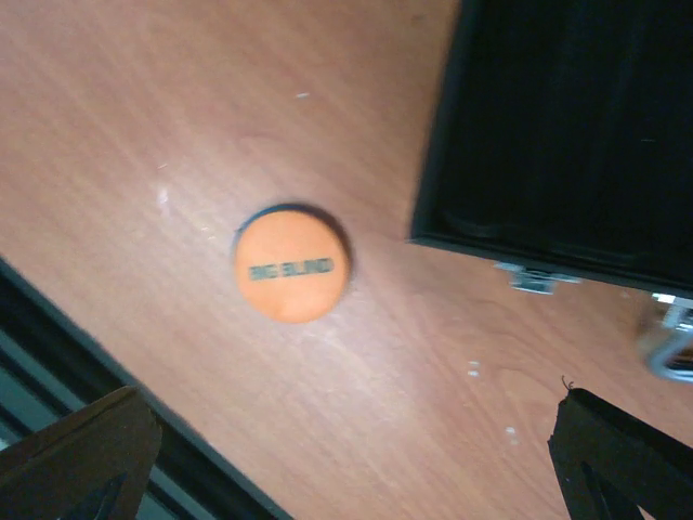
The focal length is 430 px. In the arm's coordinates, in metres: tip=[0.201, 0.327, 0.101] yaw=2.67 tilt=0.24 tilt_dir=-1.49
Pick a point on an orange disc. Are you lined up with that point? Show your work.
Orange disc: pixel (292, 265)
Going straight down, the gripper lands at: (380, 289)
Error right in the picture ≈ -0.035 m
Error up in the picture ≈ 0.012 m
Picture right, in the arm's axes = (cos(yaw), sin(yaw)) = (cos(2.67), sin(2.67)) = (-0.891, 0.454)
Picture up, in the arm's axes = (-sin(yaw), cos(yaw)) = (-0.454, -0.891)
Move = error right · picture right + error up · picture up = -0.035 · (-0.891, 0.454) + 0.012 · (-0.454, -0.891) = (0.026, -0.027) m
Goal = tip + move = (0.201, 0.327) + (0.026, -0.027) = (0.227, 0.300) m
Length of the move = √(0.026² + (-0.027)²) = 0.037 m
Lined up (within 0.02 m)? 0.037 ≥ 0.02, so no
